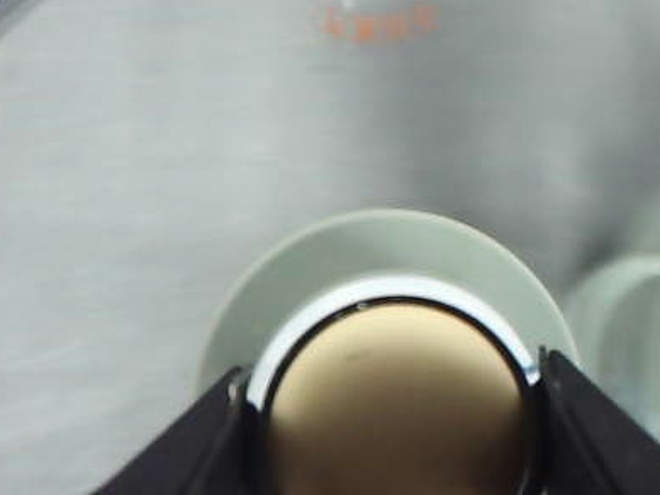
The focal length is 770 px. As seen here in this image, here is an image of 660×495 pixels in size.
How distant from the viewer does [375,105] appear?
1.345 feet

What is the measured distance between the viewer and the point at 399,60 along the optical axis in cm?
41.1

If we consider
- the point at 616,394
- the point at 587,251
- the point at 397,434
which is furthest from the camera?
the point at 587,251

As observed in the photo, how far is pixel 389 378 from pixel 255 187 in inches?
12.07

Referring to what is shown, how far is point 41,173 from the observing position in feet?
1.361

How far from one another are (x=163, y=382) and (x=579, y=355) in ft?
0.697

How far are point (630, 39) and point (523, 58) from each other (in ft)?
0.187

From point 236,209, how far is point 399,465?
0.309 meters

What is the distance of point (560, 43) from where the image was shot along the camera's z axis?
0.402m

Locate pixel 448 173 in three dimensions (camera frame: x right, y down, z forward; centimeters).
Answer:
(6.3, -3.9, 40.5)

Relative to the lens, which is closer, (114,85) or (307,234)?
(307,234)

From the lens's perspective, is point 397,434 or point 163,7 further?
point 163,7

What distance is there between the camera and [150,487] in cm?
8.9

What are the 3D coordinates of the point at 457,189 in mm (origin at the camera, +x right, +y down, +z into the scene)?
(67, -31, 404)

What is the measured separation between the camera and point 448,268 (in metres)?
0.203

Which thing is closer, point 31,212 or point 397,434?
point 397,434

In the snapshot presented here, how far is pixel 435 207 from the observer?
1.318 feet

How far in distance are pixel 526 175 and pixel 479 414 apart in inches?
12.34

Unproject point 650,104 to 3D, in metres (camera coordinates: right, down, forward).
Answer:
(0.170, -0.076, 0.392)

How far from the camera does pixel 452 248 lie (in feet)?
0.722

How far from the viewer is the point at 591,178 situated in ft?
1.313

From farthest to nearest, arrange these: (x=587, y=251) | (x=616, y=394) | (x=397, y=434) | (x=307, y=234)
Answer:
(x=587, y=251), (x=616, y=394), (x=307, y=234), (x=397, y=434)

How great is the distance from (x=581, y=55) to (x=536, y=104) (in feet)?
0.116
